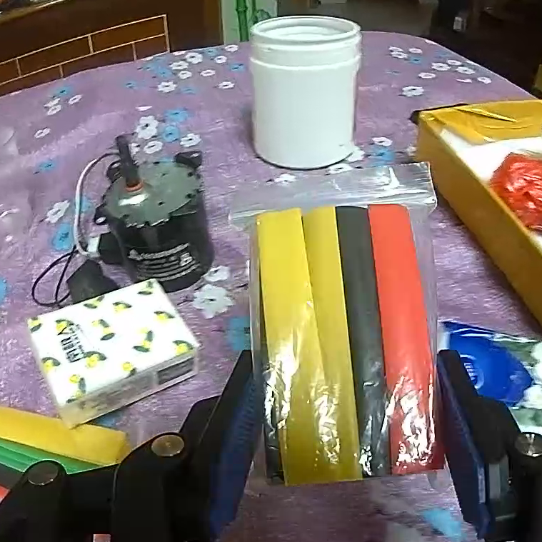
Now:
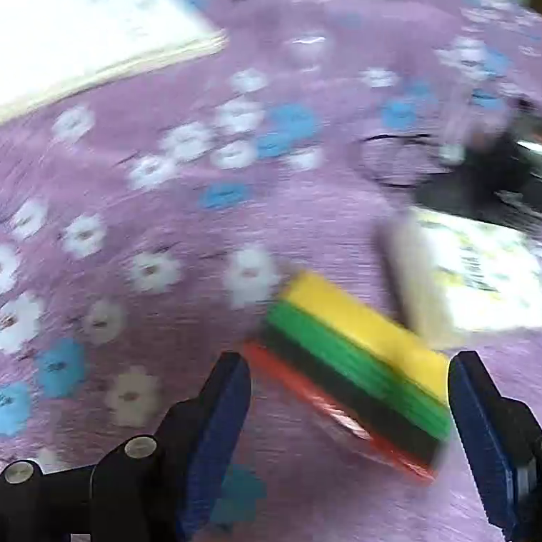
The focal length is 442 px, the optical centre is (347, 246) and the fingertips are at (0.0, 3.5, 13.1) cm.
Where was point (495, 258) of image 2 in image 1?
[103, 322]
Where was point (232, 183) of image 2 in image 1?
out of view
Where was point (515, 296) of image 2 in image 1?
[125, 346]
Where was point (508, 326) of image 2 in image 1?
[120, 378]
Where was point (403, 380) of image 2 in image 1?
[80, 462]
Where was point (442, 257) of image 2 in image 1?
[43, 350]
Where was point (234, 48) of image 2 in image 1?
out of view
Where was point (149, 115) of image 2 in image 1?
out of view
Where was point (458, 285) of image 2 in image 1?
[58, 366]
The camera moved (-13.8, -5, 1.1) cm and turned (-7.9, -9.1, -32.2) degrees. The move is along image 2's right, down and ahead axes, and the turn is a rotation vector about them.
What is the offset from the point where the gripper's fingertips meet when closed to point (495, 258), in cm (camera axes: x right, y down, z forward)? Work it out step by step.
In image 1: (103, 322)
Lens distortion: too large to triangulate
Depth by eye ≈ 17.4 cm
Right of the camera ≈ 6.1 cm
Down from the camera ≈ 0.5 cm
Offset = (right, down, depth) − fingertips = (6.1, 0.5, 17.4) − (0.0, 3.5, 13.1) = (6.1, -3.0, 4.3) cm
Between the fingers? no
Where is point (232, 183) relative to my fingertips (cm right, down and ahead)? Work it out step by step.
In image 1: out of view, so can't triangulate
Depth by eye ≈ 19.1 cm
Right of the camera ≈ -5.1 cm
Down from the camera ≈ -2.8 cm
Offset = (right, down, depth) − fingertips = (-5.1, -2.8, 19.1) − (0.0, 3.5, 13.1) = (-5.1, -6.3, 6.0) cm
Between the fingers? no
